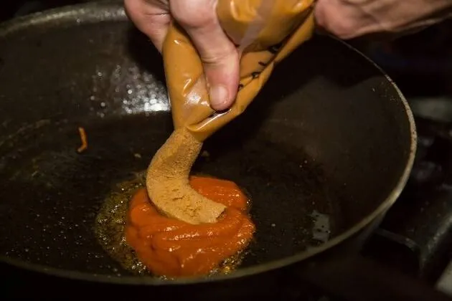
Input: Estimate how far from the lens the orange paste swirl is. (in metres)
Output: 0.691 metres
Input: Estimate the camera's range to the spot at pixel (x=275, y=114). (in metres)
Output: 0.816 metres
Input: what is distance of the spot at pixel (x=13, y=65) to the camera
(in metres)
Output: 0.796 metres
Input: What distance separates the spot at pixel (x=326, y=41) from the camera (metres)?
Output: 0.775 metres
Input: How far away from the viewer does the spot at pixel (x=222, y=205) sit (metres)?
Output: 0.715 metres
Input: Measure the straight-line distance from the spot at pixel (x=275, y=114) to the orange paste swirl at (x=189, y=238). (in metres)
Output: 0.169 metres
